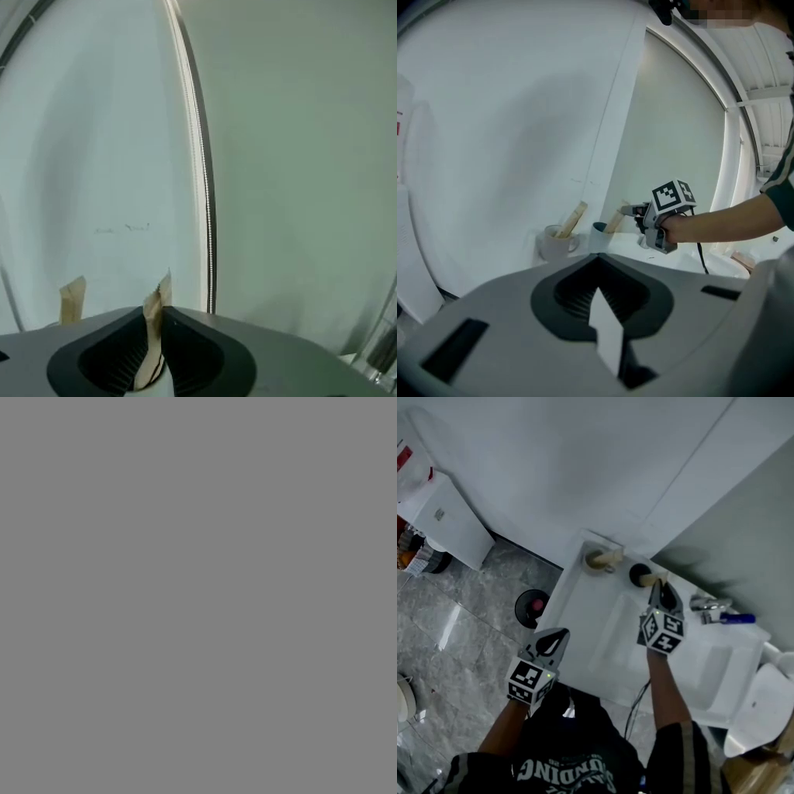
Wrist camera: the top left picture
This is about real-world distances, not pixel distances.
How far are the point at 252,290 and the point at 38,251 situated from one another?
55.7 centimetres

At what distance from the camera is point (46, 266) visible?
0.900 ft

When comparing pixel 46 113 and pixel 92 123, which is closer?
pixel 92 123

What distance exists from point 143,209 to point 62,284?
30.4cm

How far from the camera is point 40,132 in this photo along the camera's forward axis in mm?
297

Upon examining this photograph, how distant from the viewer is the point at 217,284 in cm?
31.7

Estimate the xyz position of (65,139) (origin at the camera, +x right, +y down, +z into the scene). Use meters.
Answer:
(-0.267, -0.138, 0.262)

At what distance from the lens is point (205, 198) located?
12.87 inches

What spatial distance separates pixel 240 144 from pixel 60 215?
0.399m

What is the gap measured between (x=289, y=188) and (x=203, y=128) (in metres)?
0.206

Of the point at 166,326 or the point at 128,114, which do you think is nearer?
the point at 166,326

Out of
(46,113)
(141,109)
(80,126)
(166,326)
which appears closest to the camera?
(166,326)

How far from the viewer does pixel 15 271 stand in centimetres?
35.6

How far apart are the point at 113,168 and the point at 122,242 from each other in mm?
115

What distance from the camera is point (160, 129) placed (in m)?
0.207

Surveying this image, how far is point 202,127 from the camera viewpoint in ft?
1.124

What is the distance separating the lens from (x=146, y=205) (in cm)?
20.7

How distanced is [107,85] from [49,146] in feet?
0.682

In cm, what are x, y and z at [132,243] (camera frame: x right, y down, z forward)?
(-9.3, 6.4, 21.0)

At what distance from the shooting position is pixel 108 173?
0.742 ft

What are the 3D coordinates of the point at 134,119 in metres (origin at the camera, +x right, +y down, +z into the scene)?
(-0.087, -0.119, 0.218)

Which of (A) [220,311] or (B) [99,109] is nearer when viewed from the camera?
(B) [99,109]

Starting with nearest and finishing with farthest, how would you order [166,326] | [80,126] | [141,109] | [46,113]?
[166,326] < [141,109] < [80,126] < [46,113]
